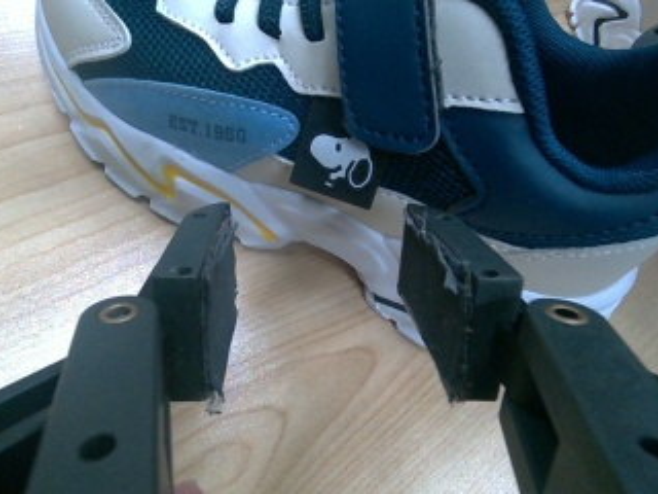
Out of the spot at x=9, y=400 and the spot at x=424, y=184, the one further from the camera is the spot at x=424, y=184.
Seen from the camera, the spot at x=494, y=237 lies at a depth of 123 millimetres.
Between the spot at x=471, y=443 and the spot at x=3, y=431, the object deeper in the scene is the spot at x=471, y=443.
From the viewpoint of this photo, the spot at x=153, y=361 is 58 millimetres away.
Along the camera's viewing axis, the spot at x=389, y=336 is 154 millimetres out.
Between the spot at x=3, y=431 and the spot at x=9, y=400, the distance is 4 millimetres.
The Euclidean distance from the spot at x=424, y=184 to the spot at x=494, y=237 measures 24 millimetres.
